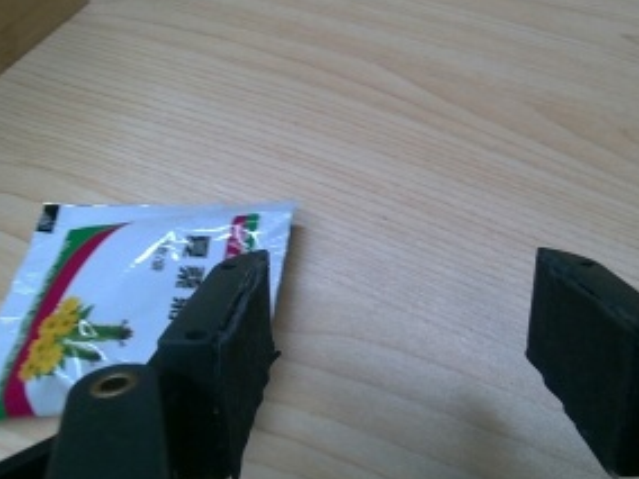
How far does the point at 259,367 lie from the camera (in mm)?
88

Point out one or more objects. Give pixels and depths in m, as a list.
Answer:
- flat white foil tea sachet (109, 302): 0.132 m

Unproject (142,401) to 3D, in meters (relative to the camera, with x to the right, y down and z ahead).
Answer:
(-0.022, 0.020, 0.062)

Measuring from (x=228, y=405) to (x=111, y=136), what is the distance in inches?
5.66

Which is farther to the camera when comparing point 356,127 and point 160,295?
point 356,127

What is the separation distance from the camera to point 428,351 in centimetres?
12.8

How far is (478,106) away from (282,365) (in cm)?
11.5

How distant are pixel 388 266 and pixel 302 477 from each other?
0.06m

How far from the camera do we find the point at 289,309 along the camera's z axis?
139mm

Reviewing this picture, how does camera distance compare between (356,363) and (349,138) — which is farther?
(349,138)

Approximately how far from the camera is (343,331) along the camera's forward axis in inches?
5.26

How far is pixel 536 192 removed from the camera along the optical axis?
0.499 ft

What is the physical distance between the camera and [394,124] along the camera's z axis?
0.17 m

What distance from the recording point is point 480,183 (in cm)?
15.6

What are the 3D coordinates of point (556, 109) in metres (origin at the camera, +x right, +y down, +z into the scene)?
(0.086, -0.047, 0.171)

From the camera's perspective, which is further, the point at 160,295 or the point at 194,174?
the point at 194,174

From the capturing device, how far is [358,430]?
0.12 meters

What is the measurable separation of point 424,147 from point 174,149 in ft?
0.29
